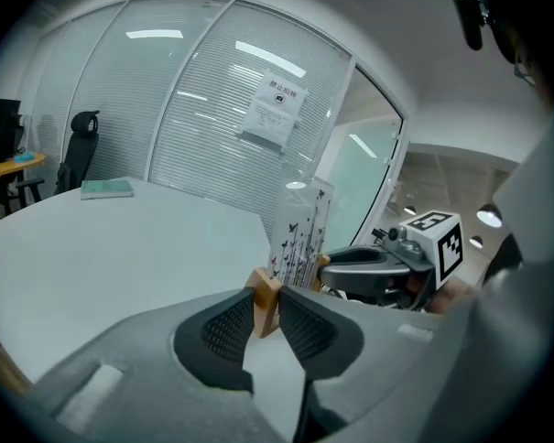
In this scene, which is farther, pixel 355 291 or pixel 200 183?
pixel 200 183

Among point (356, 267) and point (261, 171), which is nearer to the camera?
point (356, 267)

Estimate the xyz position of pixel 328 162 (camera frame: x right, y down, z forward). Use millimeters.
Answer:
(873, -995, 2169)

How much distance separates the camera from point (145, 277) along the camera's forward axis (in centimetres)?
23.0

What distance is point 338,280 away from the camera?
139mm

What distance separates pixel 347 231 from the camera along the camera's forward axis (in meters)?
1.61

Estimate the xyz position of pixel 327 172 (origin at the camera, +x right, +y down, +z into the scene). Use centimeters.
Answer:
(83.1, -80.2, 214.2)

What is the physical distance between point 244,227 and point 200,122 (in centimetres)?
73.3

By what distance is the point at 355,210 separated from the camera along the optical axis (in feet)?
5.13

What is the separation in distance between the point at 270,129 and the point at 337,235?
4.800 feet

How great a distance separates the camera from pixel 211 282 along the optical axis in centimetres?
32.1

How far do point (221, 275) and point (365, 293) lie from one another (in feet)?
1.14

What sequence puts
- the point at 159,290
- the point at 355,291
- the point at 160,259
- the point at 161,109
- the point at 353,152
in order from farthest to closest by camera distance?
the point at 353,152
the point at 161,109
the point at 160,259
the point at 159,290
the point at 355,291

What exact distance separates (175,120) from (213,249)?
882 millimetres

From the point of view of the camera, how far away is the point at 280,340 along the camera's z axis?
0.24 meters

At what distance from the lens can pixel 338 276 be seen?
0.457 ft

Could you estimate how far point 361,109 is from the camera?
1.66m
